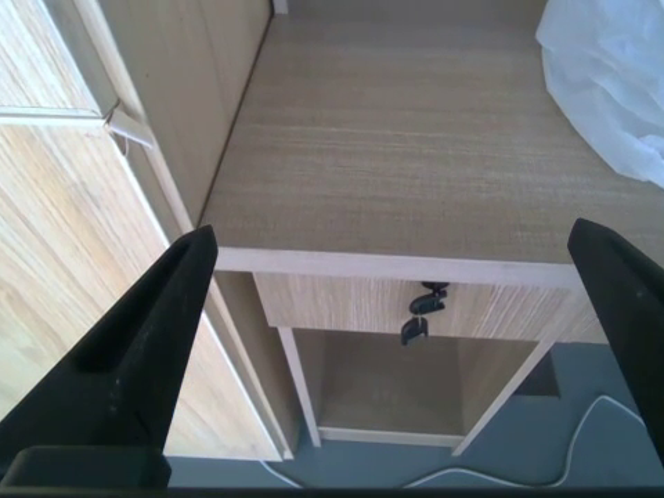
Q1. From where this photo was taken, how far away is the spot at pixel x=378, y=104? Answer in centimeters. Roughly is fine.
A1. 39

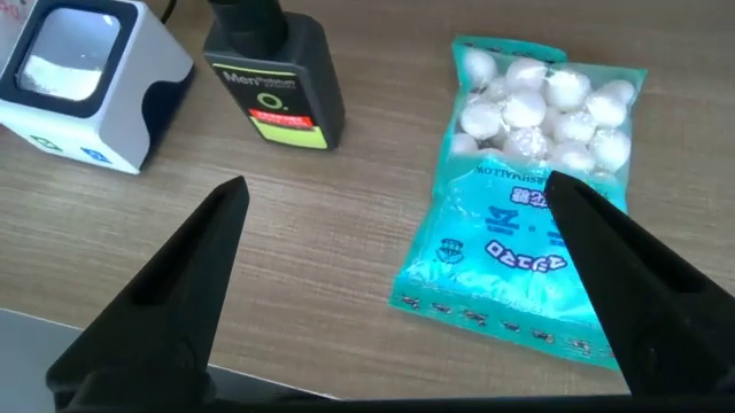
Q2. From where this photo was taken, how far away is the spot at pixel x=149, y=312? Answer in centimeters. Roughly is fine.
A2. 7

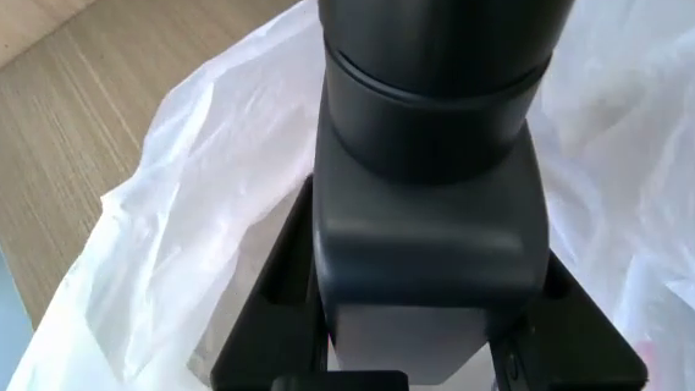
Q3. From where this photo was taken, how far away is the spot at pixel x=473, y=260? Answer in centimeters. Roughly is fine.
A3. 7

